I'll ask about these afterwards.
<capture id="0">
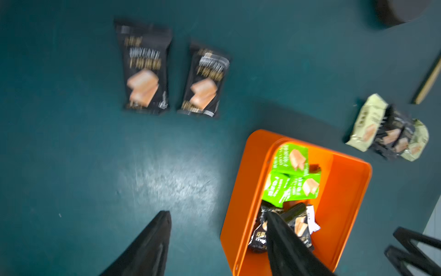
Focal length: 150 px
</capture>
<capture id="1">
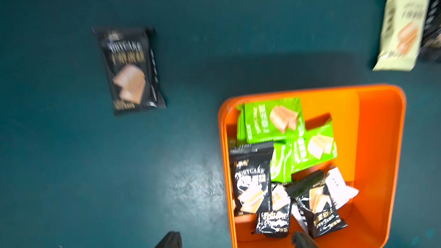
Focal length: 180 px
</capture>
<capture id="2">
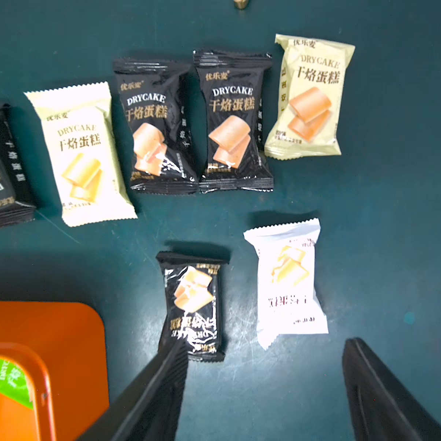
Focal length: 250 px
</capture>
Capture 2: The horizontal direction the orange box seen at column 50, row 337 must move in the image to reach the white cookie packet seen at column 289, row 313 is right.
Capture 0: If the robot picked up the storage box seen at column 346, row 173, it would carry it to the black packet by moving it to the left in the frame.
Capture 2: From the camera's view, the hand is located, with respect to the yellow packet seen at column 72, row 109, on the right.
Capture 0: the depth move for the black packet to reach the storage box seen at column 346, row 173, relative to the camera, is farther
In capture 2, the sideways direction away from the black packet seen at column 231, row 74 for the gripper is right.
